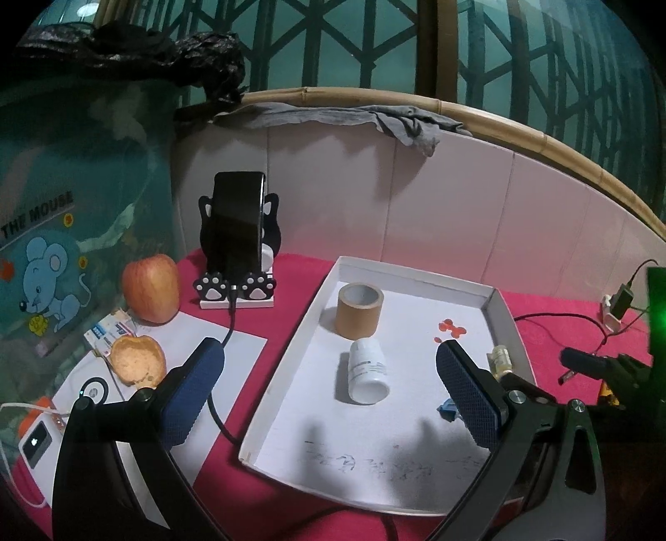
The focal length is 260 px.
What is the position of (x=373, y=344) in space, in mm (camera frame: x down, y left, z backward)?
(69, -42, -240)

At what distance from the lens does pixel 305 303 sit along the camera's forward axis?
0.343 m

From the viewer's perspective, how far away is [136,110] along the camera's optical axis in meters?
0.227

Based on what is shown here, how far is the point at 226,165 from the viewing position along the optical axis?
1.268 feet

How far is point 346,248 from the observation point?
43.0cm

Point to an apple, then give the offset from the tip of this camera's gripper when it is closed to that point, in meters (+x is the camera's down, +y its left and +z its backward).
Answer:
[151, 289], offset (-0.015, 0.203, -0.112)

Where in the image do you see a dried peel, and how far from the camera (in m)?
(135,362), 0.201 m

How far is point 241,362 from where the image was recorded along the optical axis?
9.76 inches

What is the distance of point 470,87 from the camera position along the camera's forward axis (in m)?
0.429

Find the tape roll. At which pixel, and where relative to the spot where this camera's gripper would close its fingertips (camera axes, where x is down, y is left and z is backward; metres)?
(359, 310), offset (0.005, -0.031, -0.136)

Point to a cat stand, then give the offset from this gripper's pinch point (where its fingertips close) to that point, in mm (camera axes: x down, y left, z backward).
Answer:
(261,286), offset (-17, 85, -182)

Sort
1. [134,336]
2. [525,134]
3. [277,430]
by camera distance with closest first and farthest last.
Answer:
[277,430]
[134,336]
[525,134]

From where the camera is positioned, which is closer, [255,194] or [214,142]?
[255,194]

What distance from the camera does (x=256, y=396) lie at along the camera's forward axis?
216 mm

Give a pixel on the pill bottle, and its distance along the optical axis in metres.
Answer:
(369, 373), 0.204 metres

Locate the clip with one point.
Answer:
(448, 406)

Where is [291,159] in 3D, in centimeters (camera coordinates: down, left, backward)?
(-17.6, 5.9, -37.0)

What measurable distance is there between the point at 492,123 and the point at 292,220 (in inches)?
15.09

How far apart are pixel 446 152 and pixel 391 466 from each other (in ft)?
1.302

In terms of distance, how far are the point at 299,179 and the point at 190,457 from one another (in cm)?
38.8

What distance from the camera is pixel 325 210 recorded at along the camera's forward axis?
0.403 metres

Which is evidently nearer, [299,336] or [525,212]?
[299,336]

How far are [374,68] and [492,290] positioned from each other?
527 mm
